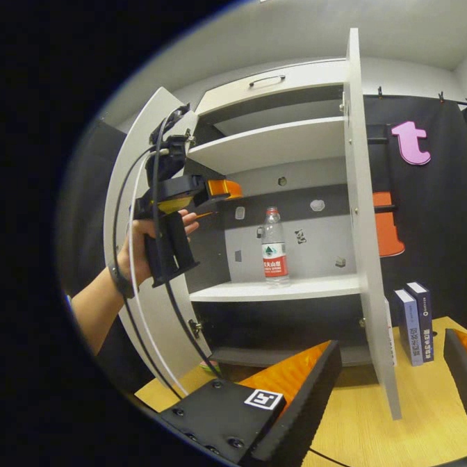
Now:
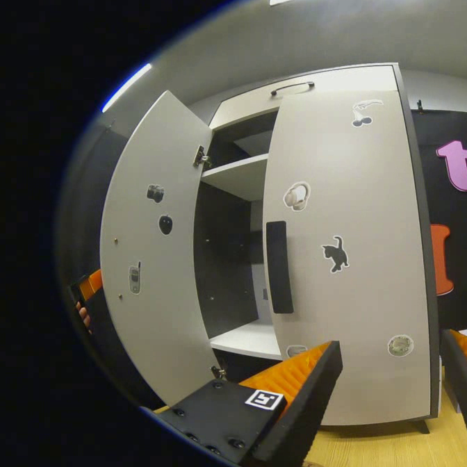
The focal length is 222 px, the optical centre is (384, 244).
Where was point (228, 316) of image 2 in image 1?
[206, 277]
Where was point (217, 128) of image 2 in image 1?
[202, 114]
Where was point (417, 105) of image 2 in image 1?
[377, 91]
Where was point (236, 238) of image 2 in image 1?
[213, 206]
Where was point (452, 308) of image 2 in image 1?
[404, 269]
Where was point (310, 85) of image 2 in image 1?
[282, 78]
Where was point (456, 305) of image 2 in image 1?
[402, 266]
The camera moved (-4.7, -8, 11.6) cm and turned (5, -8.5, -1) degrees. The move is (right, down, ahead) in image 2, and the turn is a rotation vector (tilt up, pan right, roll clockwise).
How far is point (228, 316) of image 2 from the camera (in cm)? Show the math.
Same point in image 1: (206, 277)
Lens distortion: too large to triangulate
Depth by eye ≈ 49.1 cm
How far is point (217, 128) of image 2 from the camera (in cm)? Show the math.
Same point in image 1: (202, 114)
Lens distortion: too large to triangulate
Depth by eye ≈ 39.2 cm
